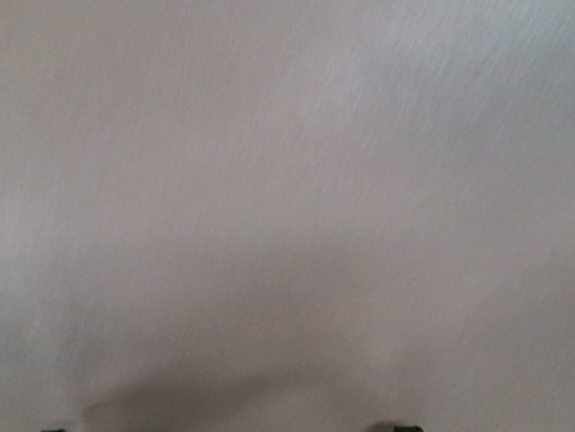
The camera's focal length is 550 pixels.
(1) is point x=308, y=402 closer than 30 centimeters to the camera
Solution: Yes.
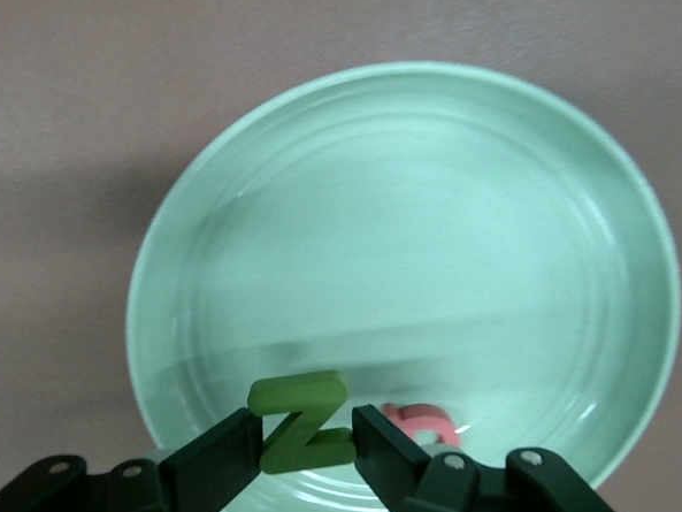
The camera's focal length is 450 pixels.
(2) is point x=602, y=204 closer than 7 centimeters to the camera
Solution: No.
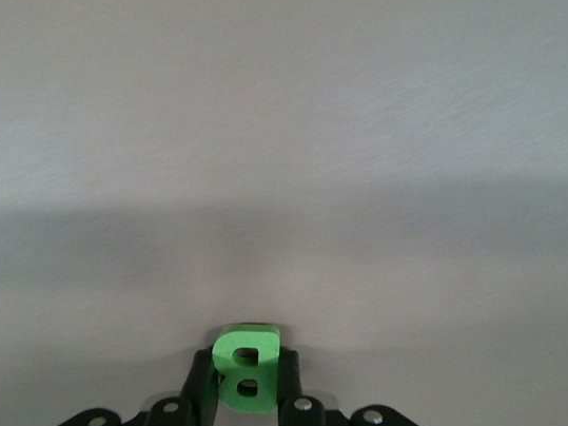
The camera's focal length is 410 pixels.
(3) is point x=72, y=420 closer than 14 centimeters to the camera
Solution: Yes.
